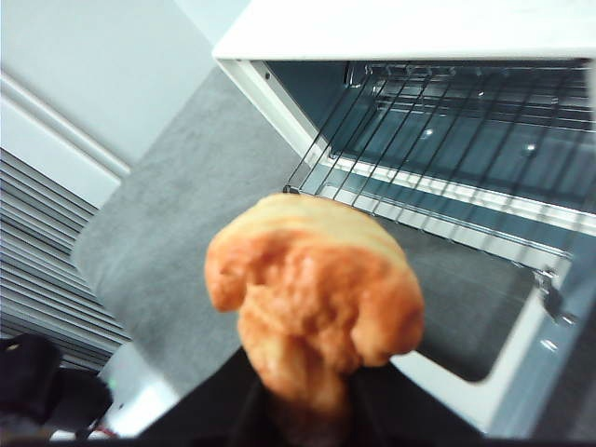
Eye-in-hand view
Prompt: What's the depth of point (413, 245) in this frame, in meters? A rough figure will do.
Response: around 0.39 m

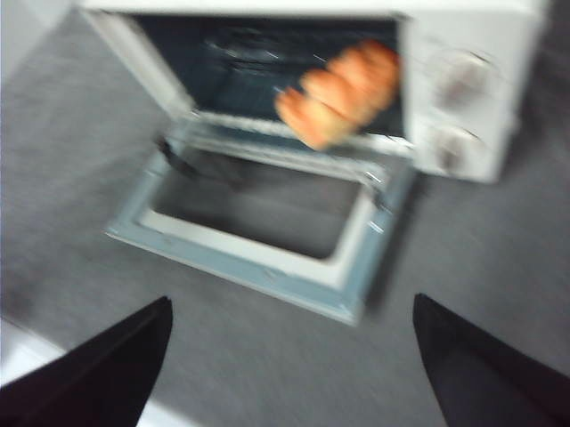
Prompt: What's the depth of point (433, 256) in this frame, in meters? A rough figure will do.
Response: around 0.36 m

